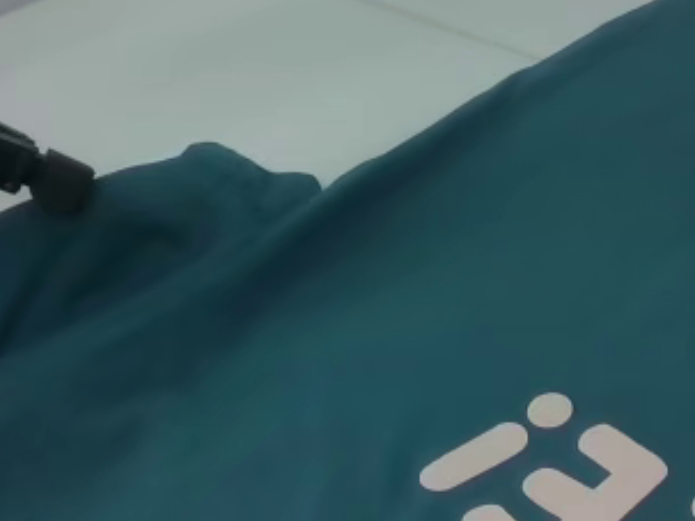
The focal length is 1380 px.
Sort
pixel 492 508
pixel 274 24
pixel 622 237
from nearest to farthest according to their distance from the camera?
pixel 492 508 < pixel 622 237 < pixel 274 24

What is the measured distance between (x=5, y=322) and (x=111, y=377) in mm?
61

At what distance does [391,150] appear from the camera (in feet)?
1.885

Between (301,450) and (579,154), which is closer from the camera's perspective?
(301,450)

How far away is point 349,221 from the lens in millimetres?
544

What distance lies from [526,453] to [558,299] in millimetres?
76

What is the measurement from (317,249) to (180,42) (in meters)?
0.266

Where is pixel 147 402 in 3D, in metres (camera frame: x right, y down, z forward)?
(-0.068, 0.048, 0.477)

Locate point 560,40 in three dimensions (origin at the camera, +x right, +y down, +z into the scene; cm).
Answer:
(10.1, -10.4, 65.2)

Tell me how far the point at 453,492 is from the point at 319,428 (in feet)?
0.183

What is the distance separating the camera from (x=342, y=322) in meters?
0.491

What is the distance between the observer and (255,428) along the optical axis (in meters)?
0.452

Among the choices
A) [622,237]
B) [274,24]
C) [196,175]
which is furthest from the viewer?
[274,24]

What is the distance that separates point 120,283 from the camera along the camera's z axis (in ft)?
1.782

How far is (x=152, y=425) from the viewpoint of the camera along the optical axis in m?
0.465

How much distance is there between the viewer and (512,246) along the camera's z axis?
0.507 m

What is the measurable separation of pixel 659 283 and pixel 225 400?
15.1 centimetres

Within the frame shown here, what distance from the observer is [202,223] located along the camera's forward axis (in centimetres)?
56.8

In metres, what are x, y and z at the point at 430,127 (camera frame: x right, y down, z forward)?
(0.035, -0.056, 0.586)

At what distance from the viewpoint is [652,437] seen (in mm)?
408

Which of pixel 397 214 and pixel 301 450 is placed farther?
pixel 397 214

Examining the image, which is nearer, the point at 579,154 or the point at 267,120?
the point at 579,154

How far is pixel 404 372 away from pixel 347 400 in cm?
2.1
